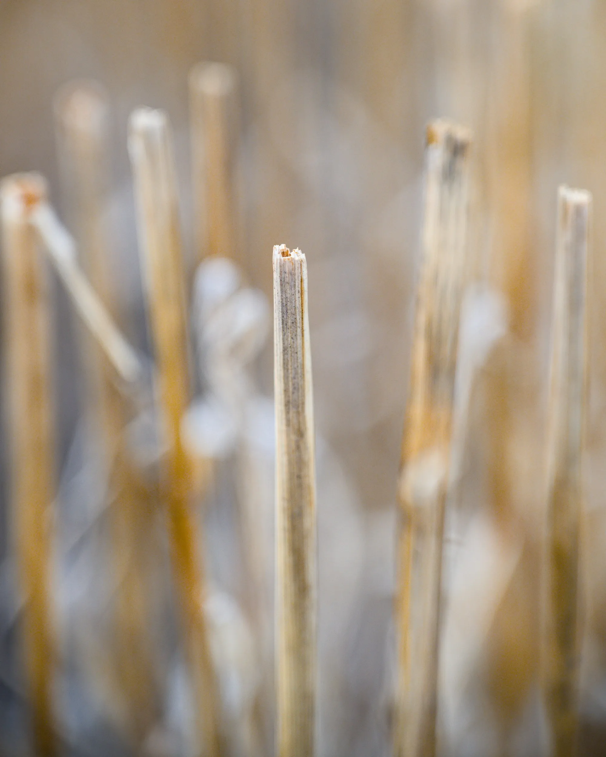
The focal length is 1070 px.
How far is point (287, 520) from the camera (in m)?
0.092
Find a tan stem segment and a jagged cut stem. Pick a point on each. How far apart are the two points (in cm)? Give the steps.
Tan stem segment: pixel (101, 385), depth ≈ 12.8 cm
Jagged cut stem: pixel (212, 157), depth ≈ 11.4 cm
Difference in the image plane ≈ 2.9 cm
Depth difference = 12.8 - 11.4 = 1.4 cm
Total distance = √(difference in the image plane² + depth difference²) = √(2.9² + 1.4²) = 3.2 cm
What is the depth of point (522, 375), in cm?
12.8
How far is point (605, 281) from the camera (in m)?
0.152
